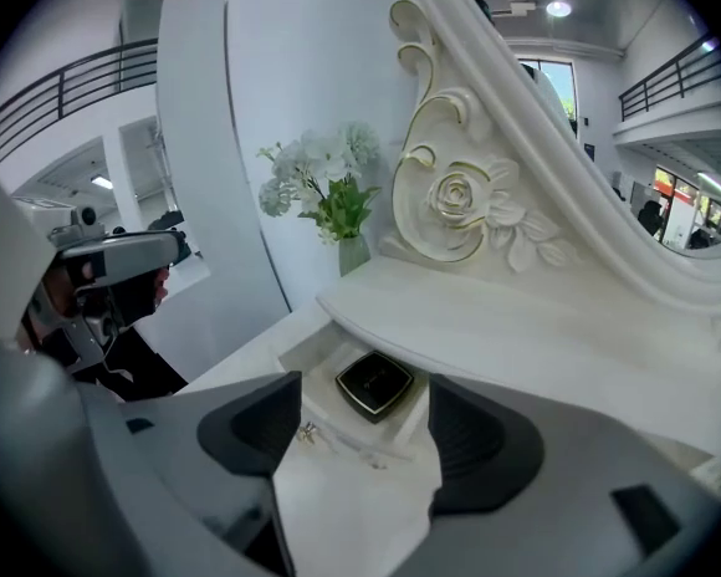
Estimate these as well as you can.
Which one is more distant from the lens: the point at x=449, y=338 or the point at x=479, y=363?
The point at x=449, y=338.
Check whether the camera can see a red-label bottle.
No.
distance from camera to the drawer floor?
9.0 inches.
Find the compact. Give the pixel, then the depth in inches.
x=376, y=384, 7.3 inches
